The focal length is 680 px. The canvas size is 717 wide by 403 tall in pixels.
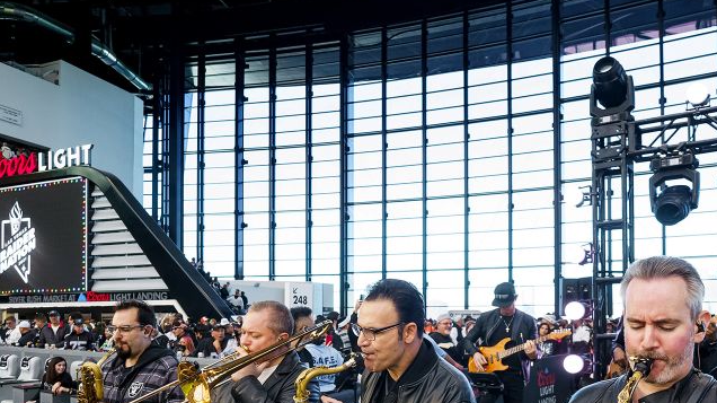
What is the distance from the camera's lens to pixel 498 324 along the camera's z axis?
6.39 metres

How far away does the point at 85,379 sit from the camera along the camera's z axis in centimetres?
345

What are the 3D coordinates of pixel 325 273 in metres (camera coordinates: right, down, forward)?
(-0.90, 2.08, 19.24)

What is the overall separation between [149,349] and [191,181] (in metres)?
18.9

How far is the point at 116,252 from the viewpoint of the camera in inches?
586

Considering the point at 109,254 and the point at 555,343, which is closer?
the point at 555,343

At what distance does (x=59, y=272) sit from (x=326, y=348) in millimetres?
10822

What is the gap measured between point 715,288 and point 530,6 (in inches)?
329

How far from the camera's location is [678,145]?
568cm

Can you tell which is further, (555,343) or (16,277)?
(16,277)

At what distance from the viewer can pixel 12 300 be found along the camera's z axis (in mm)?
16783

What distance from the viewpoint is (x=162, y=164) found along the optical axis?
23.6 meters

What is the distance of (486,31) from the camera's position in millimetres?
18080

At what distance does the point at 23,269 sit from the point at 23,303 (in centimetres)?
83

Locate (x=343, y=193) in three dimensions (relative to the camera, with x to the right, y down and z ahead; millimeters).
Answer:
(-379, -191, 19014)

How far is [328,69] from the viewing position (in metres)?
20.4

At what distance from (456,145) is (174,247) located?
746 centimetres

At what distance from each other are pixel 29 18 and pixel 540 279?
56.3 ft

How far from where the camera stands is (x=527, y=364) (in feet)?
27.2

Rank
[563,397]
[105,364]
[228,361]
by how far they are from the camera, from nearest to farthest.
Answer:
1. [228,361]
2. [105,364]
3. [563,397]

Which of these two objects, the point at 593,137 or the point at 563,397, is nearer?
the point at 593,137

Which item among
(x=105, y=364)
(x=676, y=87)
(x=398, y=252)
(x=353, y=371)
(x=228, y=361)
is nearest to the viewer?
(x=228, y=361)

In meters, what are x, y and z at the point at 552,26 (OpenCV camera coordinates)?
(4.81, -4.26, 16.68)
